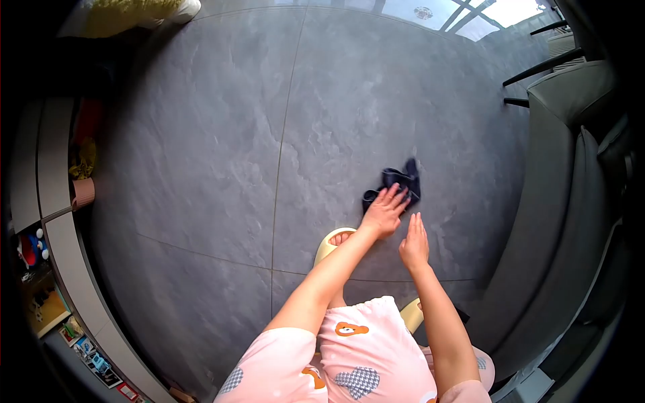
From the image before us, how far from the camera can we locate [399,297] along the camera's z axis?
0.620 m

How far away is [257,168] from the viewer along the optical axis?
0.520 meters

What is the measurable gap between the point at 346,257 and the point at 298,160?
0.268 metres

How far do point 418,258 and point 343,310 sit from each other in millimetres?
200

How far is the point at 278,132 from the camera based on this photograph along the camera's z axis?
498 millimetres

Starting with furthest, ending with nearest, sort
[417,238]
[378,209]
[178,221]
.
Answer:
1. [178,221]
2. [378,209]
3. [417,238]

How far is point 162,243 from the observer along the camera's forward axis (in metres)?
0.583

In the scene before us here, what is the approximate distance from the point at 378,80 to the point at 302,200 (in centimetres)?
38.2

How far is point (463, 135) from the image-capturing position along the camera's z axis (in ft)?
1.582

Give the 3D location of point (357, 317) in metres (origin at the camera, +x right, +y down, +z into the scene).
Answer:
(0.060, 0.197, 0.315)

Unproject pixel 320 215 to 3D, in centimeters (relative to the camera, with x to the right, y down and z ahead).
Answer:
(-0.5, 3.2, 54.9)

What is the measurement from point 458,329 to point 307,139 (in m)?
0.533

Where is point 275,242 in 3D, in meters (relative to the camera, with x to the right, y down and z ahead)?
(-0.133, 0.112, 0.571)

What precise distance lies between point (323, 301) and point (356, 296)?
0.339 metres

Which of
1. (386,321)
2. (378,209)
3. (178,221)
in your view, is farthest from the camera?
(178,221)

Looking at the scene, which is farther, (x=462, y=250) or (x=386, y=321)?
(x=462, y=250)

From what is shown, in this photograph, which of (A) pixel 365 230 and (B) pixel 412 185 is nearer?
(A) pixel 365 230

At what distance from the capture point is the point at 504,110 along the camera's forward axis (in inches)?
17.54

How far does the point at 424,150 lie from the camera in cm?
50.0

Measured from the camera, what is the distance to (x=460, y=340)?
0.234 m

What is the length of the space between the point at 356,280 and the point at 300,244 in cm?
21.1

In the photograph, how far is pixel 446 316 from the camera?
0.288m

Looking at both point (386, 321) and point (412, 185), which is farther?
point (412, 185)
